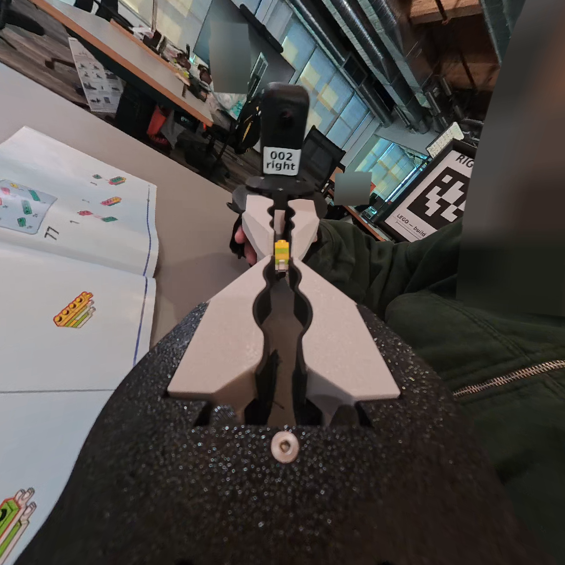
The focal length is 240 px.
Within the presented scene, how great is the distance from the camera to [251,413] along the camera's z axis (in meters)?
0.170

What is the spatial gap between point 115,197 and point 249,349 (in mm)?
271

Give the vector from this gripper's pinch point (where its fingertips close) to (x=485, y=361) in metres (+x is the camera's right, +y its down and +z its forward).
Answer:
(0.177, 0.084, 0.055)

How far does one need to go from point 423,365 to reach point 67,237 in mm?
227

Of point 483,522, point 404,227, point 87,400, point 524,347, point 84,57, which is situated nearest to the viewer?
point 483,522

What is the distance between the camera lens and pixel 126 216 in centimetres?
23.7

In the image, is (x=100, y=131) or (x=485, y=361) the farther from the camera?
(x=100, y=131)

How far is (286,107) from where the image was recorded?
21.6cm

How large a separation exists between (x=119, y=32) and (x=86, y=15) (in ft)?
1.711

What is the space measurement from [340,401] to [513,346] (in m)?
0.229

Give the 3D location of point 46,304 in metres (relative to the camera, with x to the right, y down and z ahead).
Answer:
(-0.133, 0.012, 0.133)

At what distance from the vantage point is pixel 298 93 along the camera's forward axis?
0.210m

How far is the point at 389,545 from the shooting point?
0.038 metres

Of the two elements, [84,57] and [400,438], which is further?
[84,57]

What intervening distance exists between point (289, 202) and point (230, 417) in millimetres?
197

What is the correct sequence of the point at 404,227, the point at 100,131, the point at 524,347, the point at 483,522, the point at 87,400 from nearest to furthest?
the point at 483,522 < the point at 87,400 < the point at 524,347 < the point at 100,131 < the point at 404,227

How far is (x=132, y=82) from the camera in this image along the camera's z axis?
1.135 meters

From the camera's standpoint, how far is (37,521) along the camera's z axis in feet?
0.284

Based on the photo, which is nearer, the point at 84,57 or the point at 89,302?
the point at 89,302

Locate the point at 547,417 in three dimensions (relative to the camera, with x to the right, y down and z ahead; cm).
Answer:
(17.9, 9.1, 16.0)

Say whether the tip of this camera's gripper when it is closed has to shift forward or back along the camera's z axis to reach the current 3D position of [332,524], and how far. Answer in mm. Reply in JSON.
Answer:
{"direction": "back", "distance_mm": 112}

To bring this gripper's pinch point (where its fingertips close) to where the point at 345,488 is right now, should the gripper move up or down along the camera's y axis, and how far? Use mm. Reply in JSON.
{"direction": "down", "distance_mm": 53}

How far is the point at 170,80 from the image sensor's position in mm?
1509

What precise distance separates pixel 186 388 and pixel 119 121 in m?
1.680

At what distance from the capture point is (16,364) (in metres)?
0.111

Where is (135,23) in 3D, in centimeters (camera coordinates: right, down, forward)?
(-288.4, -507.4, 464.2)

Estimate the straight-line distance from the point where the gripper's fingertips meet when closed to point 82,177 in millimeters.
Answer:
249
